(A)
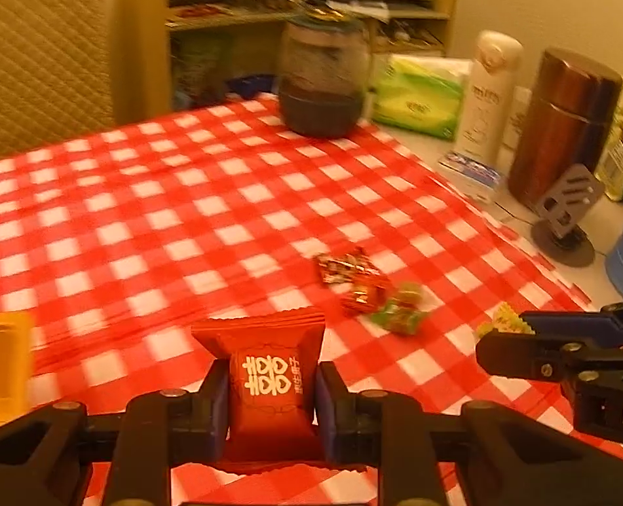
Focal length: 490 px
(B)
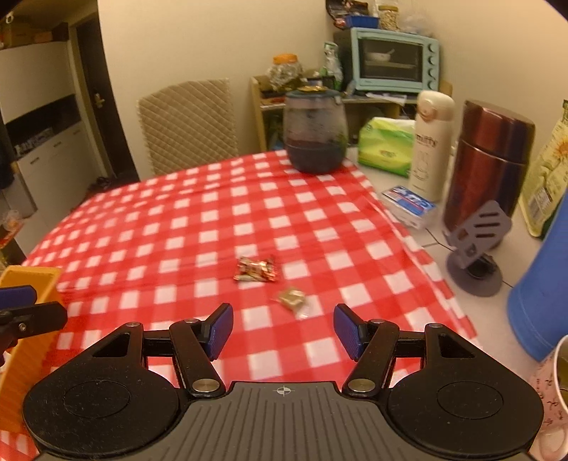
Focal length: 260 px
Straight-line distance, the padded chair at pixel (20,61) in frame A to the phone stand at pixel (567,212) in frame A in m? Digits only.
1.156
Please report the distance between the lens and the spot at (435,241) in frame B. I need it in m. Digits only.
0.338
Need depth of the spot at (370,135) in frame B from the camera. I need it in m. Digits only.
0.499
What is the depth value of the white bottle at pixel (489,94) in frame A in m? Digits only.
0.584
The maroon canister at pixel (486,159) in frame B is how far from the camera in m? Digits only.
0.251
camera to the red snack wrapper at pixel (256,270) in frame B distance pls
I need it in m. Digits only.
0.317
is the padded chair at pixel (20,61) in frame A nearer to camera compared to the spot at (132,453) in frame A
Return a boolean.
false
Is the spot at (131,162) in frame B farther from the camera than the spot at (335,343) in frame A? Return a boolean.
true
